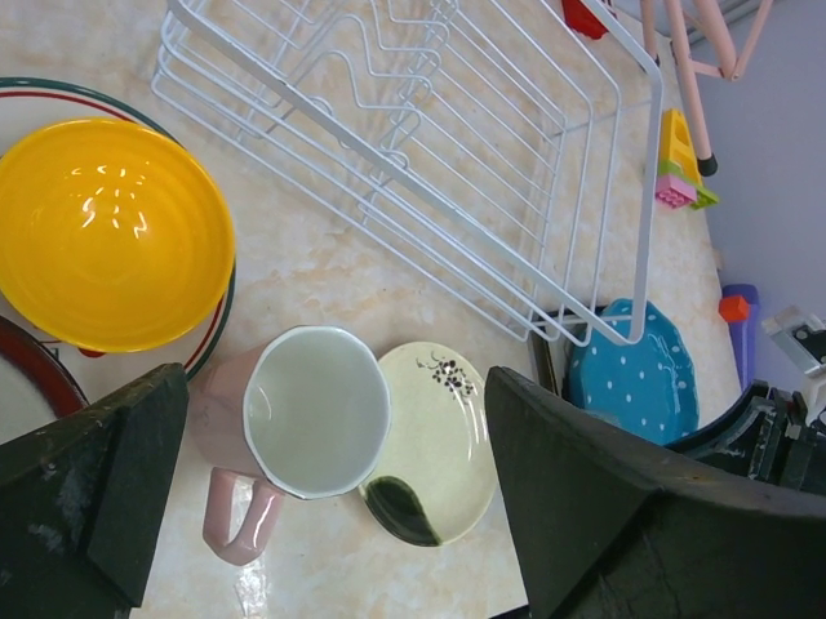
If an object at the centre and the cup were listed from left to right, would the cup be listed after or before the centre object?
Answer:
before
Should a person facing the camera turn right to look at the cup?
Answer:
yes
